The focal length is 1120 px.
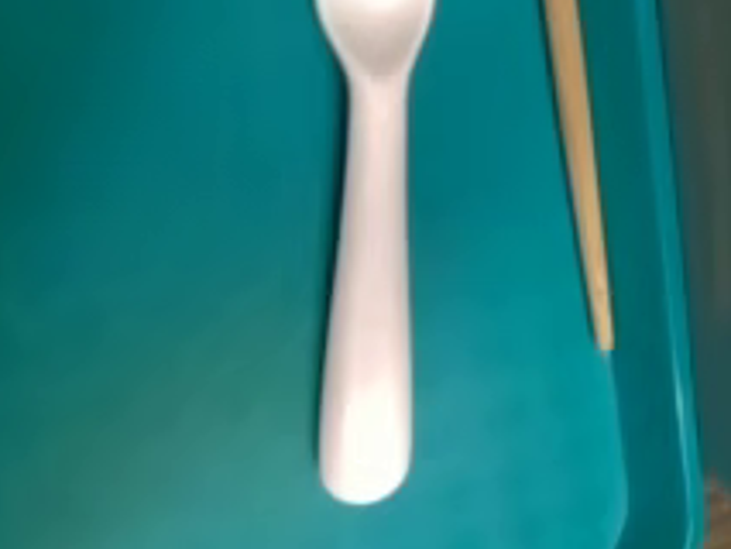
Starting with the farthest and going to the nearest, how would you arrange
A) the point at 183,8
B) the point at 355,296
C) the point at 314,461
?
the point at 314,461 → the point at 355,296 → the point at 183,8

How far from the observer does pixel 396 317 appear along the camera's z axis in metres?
0.255

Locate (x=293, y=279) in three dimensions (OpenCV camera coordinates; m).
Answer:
(-0.015, 0.001, 0.254)

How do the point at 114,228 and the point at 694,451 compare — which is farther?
the point at 694,451

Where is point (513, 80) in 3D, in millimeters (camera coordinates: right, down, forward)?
(34, -44, 247)

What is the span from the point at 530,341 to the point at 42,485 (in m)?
0.116

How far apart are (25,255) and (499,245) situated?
103 mm

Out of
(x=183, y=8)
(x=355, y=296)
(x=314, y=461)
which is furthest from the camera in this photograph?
(x=314, y=461)

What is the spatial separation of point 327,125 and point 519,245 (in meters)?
0.055

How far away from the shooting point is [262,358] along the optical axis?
26.0cm

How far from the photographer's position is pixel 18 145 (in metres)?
0.231

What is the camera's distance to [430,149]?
0.249 meters

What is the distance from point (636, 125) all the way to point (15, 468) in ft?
0.514

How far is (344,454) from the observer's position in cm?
26.7

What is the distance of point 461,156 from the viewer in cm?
25.1

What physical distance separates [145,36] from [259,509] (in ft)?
0.379

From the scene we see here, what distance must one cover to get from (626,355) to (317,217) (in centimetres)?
8.7

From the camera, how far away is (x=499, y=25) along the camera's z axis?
24.1 cm

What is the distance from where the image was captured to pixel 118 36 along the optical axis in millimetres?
226

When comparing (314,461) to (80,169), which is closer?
(80,169)

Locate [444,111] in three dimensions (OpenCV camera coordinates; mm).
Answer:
(18, -36, 246)

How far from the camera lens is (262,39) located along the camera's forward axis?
0.232m
